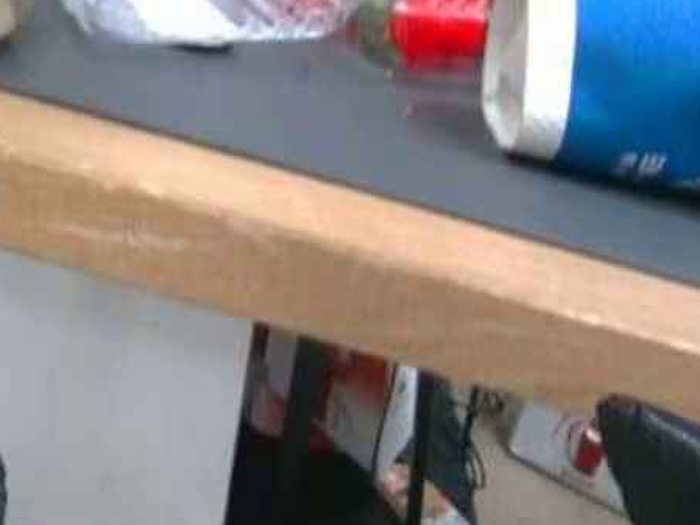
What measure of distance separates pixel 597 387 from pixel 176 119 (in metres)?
0.13

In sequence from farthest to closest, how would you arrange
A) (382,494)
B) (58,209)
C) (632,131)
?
1. (382,494)
2. (632,131)
3. (58,209)

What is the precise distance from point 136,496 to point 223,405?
0.548ft

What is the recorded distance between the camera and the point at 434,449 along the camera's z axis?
1374 mm

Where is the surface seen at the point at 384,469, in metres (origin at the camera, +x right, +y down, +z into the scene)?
(0.056, 0.252, 1.215)

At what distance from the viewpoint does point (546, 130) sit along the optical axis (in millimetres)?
262

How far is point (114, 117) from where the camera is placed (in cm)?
21.2

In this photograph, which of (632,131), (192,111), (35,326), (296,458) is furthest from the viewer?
(296,458)

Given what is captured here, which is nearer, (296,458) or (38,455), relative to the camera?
(38,455)

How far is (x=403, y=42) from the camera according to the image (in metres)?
0.33

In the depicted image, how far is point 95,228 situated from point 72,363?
2.601ft

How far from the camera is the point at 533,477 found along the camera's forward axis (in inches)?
61.61

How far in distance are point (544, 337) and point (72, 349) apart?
2.693 feet

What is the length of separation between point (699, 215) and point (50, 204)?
211mm

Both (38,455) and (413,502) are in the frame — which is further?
(413,502)

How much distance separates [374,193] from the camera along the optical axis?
0.22 metres

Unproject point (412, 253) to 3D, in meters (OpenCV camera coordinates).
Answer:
(0.015, -0.001, 0.194)

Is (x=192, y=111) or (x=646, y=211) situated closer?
(x=192, y=111)

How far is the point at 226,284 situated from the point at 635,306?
10.3cm

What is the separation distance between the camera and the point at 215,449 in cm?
96.0

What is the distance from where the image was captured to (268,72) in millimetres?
285

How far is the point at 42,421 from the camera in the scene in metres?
0.94

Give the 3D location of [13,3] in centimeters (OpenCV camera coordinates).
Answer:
(-10.1, -5.8, 22.3)
